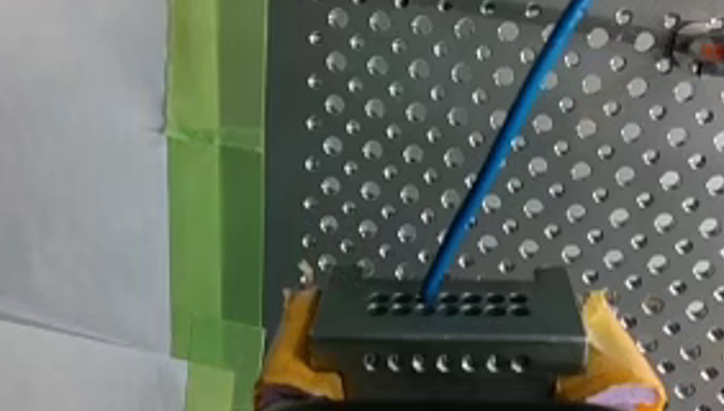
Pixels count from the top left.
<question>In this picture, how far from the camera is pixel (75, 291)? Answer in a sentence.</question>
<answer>The depth is 0.434 meters.</answer>
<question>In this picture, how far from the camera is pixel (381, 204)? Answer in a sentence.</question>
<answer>The depth is 0.378 meters.</answer>
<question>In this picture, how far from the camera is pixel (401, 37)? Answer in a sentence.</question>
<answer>The depth is 0.358 meters.</answer>
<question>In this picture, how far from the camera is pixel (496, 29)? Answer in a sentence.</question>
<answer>The depth is 0.346 meters.</answer>
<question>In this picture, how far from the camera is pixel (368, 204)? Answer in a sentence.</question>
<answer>The depth is 0.380 meters.</answer>
